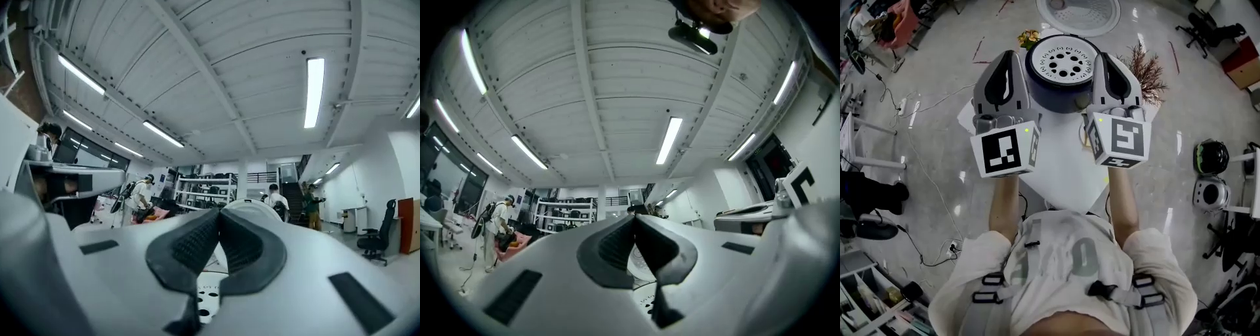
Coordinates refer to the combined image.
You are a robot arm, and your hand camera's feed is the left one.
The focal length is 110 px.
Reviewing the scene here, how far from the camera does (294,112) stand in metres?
1.668

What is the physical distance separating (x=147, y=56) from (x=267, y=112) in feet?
7.386

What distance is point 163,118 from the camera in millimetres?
2505

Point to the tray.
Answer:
(204, 296)

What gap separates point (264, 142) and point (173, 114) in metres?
2.359

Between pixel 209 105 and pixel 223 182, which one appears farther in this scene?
pixel 223 182

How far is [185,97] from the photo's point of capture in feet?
6.064

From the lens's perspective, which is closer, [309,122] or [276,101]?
[309,122]

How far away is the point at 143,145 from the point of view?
4.106 m

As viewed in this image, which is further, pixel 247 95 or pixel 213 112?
pixel 213 112

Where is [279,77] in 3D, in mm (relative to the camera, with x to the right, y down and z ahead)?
(974, -1274, 1157)

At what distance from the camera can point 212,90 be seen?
1.633m

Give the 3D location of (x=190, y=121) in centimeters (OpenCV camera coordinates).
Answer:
(-45.1, -105.6, 249.5)

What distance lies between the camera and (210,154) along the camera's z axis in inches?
160.69

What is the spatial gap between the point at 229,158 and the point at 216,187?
1.030 meters

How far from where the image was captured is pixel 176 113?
2300 millimetres

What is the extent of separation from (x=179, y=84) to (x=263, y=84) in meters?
1.351

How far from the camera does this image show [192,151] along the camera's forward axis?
373.9 cm
